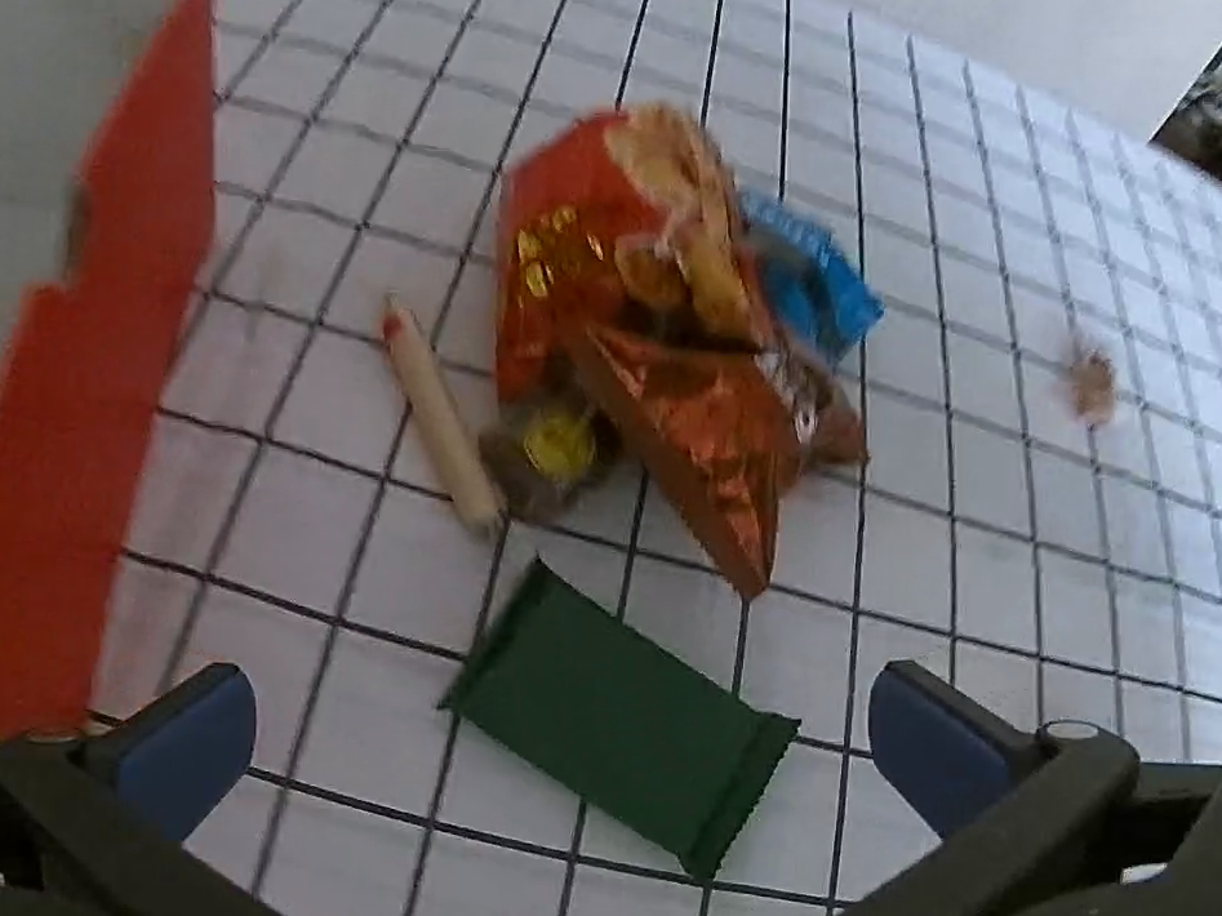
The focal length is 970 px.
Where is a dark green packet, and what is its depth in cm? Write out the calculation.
Position in the image: (563, 685)
Endpoints: (484, 637), (755, 805)
Size in the image = √((755 - 484)² + (805 - 637)²) = 319 px
Actual size ≈ 8.6 cm
Depth = focal length · actual size / size in the image = 970 · 8.6 / 319 = 26.2 cm
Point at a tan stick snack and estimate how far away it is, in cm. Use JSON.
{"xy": [448, 447], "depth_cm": 28.0}
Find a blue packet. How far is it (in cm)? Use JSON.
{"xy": [814, 289], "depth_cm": 31.7}
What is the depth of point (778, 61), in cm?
44.7
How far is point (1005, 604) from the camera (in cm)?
30.8
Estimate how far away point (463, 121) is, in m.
0.37
